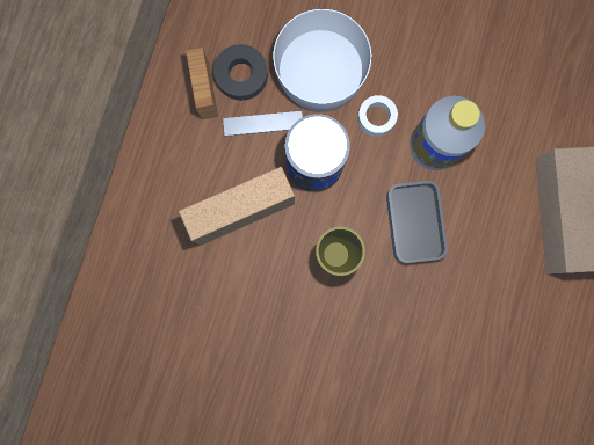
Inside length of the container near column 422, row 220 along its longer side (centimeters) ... 9.4
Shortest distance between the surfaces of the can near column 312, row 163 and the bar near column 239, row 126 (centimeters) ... 1.3
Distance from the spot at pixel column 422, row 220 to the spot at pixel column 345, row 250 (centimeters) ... 10.8
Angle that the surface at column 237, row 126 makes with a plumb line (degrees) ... 90
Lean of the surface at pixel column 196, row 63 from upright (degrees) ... 90
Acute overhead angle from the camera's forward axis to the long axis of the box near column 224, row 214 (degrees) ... 67
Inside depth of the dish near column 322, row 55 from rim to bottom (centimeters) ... 4.8
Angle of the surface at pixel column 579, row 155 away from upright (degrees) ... 90
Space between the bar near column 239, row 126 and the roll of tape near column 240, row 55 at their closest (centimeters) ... 2.3
